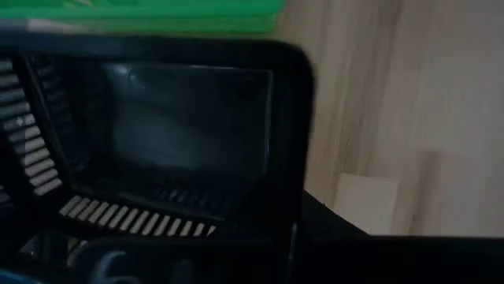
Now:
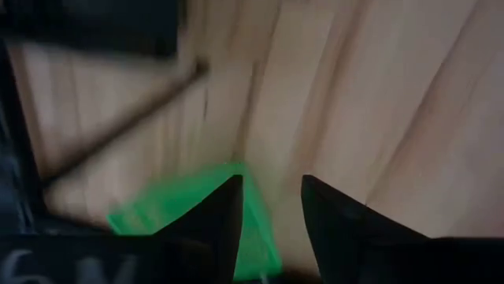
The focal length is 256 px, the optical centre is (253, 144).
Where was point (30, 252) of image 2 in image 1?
on the gripper
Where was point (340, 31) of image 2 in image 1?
[409, 202]
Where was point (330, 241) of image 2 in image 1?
on the gripper
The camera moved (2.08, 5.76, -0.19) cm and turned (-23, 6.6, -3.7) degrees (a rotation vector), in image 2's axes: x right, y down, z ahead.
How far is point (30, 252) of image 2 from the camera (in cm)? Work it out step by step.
Match in image 1: it moves with the camera, so can't triangulate
Depth by eye ≈ 3.5 cm
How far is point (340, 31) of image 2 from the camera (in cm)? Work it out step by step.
Match in image 1: (409, 202)
Lens distortion: small
Without the rotation = (409, 202) rotated by (23, -6.6, 3.7) degrees = (368, 106)
Parallax in y = 106 - 31 = 75 px
Pixels from centre = 106 - 144 = -38 px
Depth = (focal length · move down - pixels from centre · move ahead) / parallax = (256 · 5.76 - (-38) · (-0.19)) / 75 = (1474.56 - 7.22) / 75 = 1467.34 / 75 = 19.6 cm
